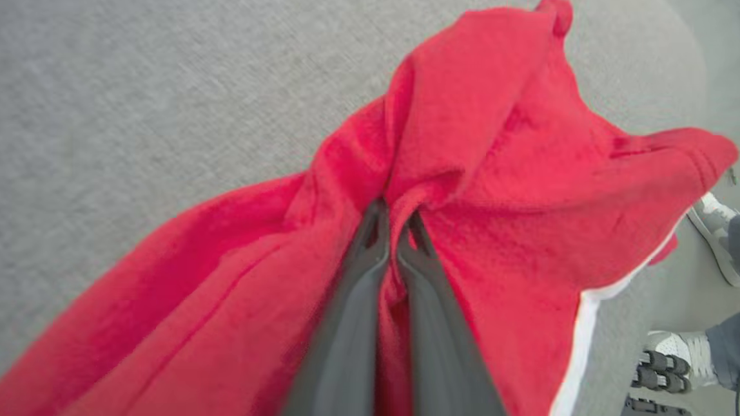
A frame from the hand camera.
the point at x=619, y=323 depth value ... 15.1 cm.
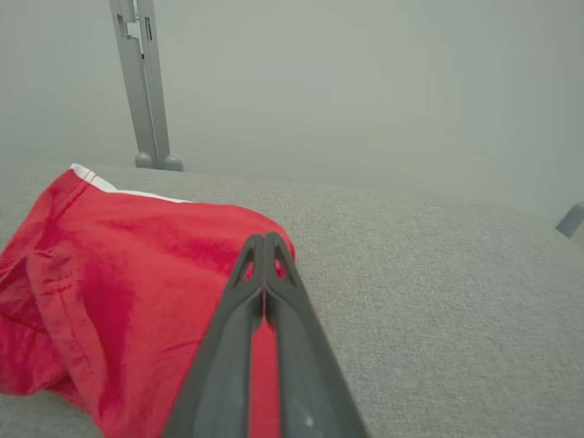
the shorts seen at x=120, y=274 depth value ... 14.2 cm.
